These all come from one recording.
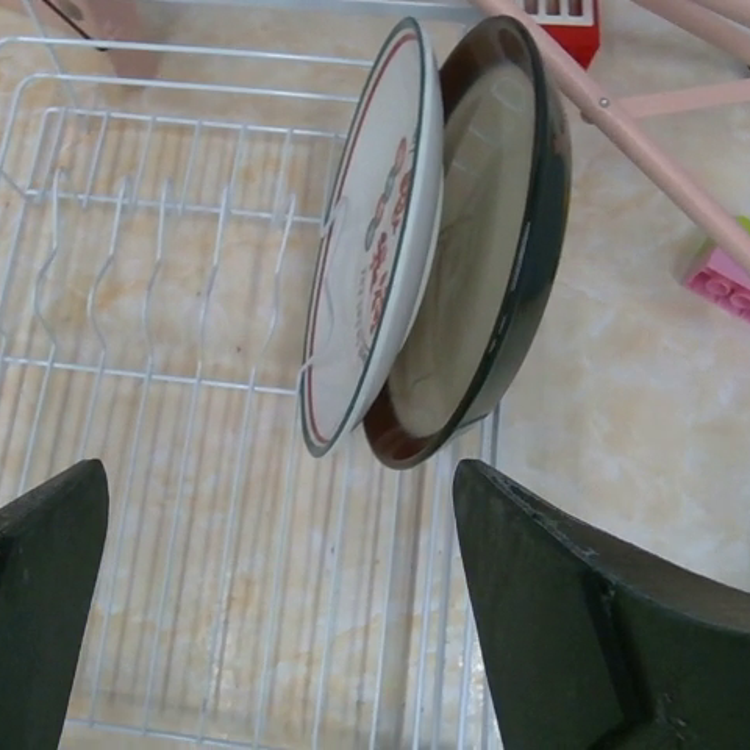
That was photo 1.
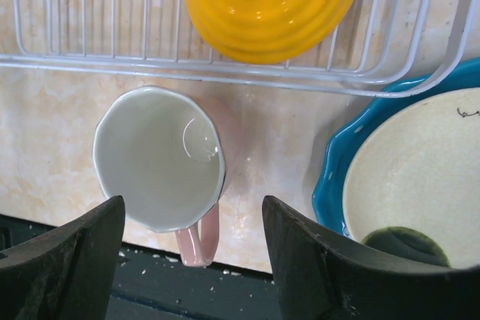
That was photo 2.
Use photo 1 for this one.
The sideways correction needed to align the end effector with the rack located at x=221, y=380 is 44mm to the left.
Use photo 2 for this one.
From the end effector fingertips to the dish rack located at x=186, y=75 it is 152mm.
